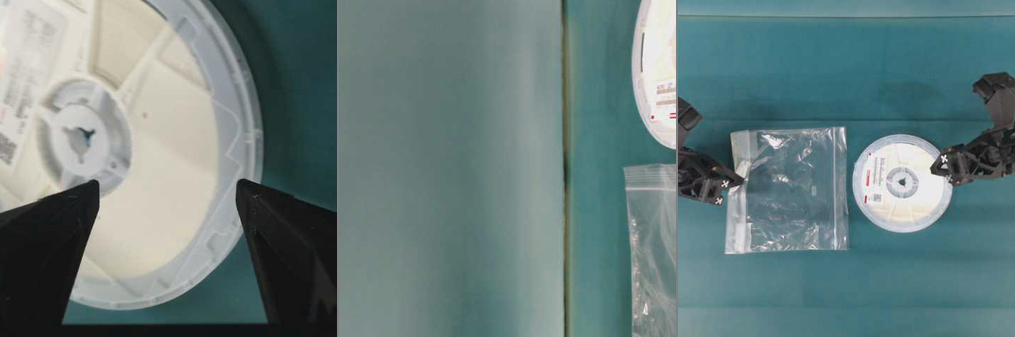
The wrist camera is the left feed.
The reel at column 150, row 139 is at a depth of 20 cm.
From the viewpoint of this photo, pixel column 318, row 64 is 17 cm away.
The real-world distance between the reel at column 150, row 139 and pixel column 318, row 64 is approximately 8 cm.
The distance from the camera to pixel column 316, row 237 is 9 cm.
